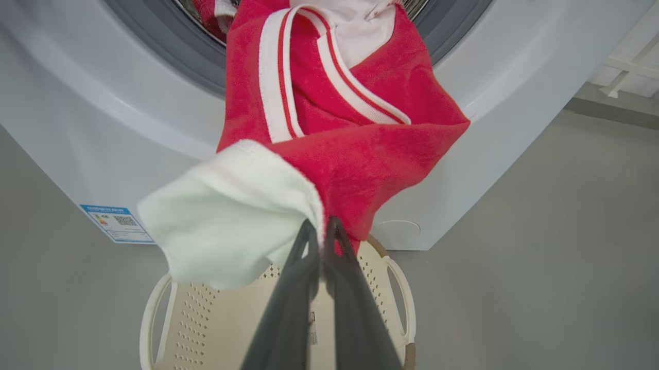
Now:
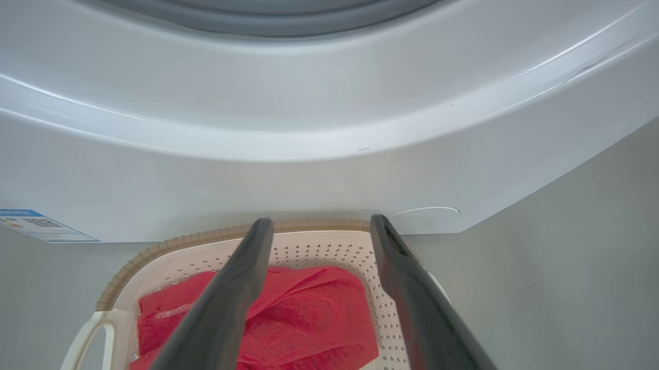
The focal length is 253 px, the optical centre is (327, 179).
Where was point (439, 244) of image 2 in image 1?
[412, 264]
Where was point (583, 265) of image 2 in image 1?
[535, 289]
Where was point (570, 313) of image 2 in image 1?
[523, 327]
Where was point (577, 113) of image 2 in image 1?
[466, 158]
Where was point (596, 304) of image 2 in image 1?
[548, 322]
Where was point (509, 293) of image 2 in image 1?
[469, 306]
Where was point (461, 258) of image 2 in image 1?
[429, 276]
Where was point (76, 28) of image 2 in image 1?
[212, 109]
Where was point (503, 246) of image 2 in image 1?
[465, 269]
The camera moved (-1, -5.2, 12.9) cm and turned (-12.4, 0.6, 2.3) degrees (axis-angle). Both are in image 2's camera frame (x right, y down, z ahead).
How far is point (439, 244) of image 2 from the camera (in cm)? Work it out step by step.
Match in image 1: (412, 264)
Lens distortion: small
Without the rotation = (412, 264) rotated by (12.4, -0.6, -2.3) degrees = (407, 203)
Parallax in y = 203 - 244 = -41 px
Pixels from centre = 203 - 179 = 24 px
Depth = (focal length · move down - pixels from centre · move ahead) / parallax = (253 · (-5.2) - 24 · 12.9) / (-41) = (-1315.6 - 309.6) / (-41) = -1625.2 / (-41) = 39.6 cm
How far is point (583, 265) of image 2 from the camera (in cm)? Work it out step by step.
Match in image 1: (535, 289)
Lens distortion: too large to triangulate
Depth by eye ≈ 41.0 cm
